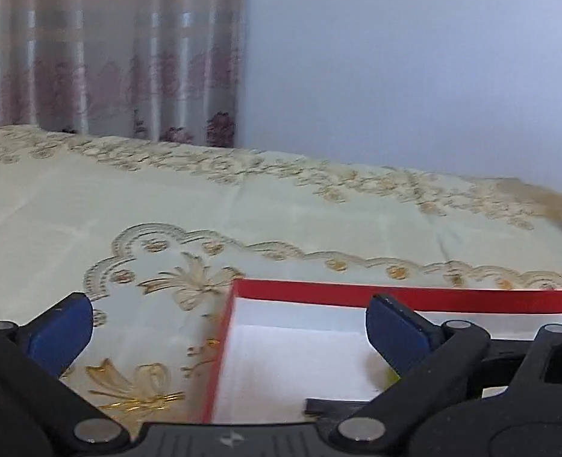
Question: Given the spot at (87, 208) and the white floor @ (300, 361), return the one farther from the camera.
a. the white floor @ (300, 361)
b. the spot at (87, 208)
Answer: b

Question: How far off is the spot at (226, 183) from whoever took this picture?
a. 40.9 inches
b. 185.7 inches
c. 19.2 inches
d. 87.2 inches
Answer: c

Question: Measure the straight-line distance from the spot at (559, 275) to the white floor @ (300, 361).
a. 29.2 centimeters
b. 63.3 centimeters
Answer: a

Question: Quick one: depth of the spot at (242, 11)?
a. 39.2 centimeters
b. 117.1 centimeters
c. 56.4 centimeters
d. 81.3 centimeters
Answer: b

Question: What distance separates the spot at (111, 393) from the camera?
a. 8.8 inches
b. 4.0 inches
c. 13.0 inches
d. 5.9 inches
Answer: a

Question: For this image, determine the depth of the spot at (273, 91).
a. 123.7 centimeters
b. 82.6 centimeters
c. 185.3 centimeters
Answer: a

